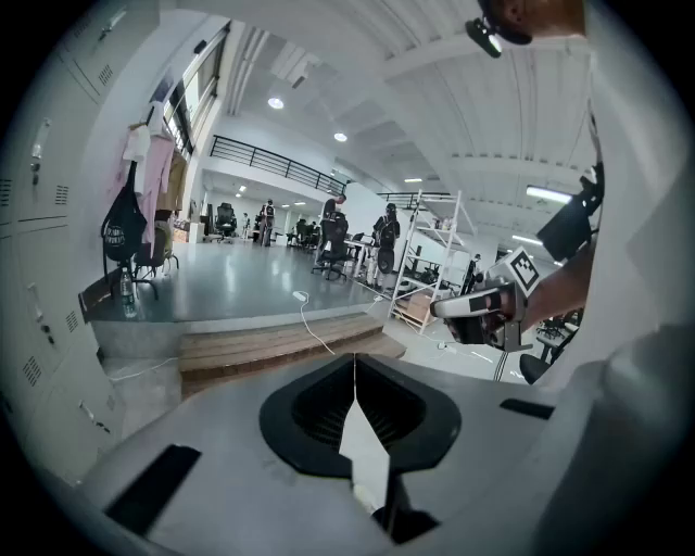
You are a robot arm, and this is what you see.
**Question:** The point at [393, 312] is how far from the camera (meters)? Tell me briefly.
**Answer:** Its depth is about 2.48m.

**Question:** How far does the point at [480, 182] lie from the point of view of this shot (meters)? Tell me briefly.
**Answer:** 2.54m or so.

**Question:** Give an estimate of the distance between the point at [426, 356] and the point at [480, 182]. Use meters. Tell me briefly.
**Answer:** Around 3.46m.

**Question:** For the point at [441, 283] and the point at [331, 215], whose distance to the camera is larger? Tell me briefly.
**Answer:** My answer is the point at [331, 215].

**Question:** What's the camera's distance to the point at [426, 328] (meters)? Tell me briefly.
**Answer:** The depth is 2.31m.

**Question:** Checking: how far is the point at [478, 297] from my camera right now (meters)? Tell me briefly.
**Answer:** Depth: 0.19m.

